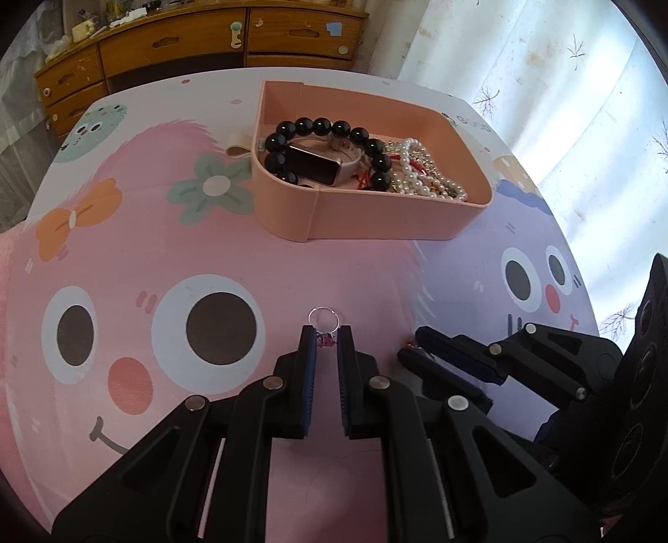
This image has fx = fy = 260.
Query: Need to know how much deeper the surface at (520, 216) is than the surface at (294, 427).
Options: 176 mm | 336 mm | 638 mm | 1214 mm
Result: 176 mm
Query: Not the pixel distance, the real one: how far is the surface at (440, 264) from the surface at (484, 277)?
Options: 98 mm | 47 mm
Result: 47 mm
Query: What distance is the surface at (484, 277) from the camera at?
Options: 289 mm | 184 mm
Result: 184 mm
Query: Estimate depth: the surface at (308, 153).
Options: 168 mm | 315 mm
Result: 168 mm
Query: What's the spatial distance between the surface at (294, 427) and the surface at (476, 113)?
Options: 535 mm | 1066 mm
Result: 535 mm
Query: The surface at (476, 113) and the surface at (135, 244): which one is nearer to the camera?
Options: the surface at (135, 244) | the surface at (476, 113)
Result: the surface at (135, 244)
Query: Depth of the surface at (440, 264) from the viewer?
Options: 180 mm | 347 mm | 93 mm
Result: 180 mm
Query: If you stretched a string from the surface at (520, 216) straight to the surface at (135, 244), how long would it be?
Options: 380 mm | 200 mm | 105 mm | 55 mm
Result: 380 mm
